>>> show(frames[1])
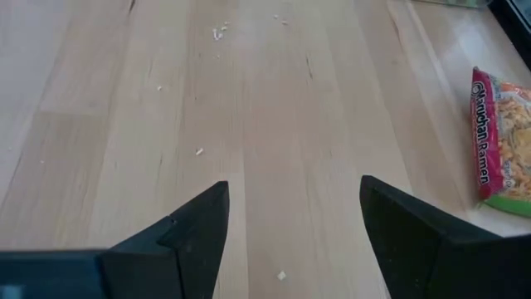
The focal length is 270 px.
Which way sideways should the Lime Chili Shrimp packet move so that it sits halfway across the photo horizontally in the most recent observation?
left

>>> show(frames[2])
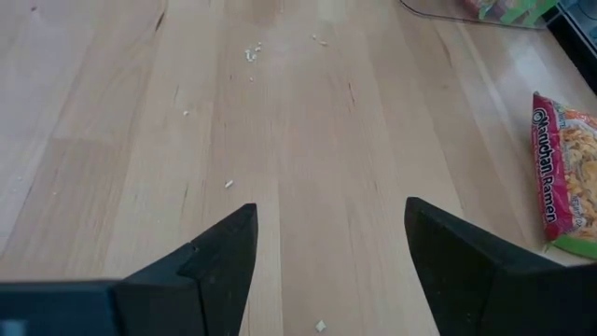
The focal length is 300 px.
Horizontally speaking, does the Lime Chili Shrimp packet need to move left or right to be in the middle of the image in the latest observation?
left

